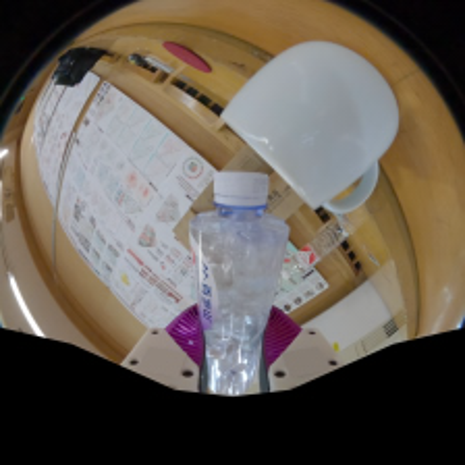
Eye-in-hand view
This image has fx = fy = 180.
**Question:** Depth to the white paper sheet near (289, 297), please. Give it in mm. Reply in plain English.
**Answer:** About 803 millimetres from the camera.

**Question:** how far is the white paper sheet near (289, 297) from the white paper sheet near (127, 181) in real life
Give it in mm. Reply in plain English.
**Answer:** Roughly 953 millimetres.

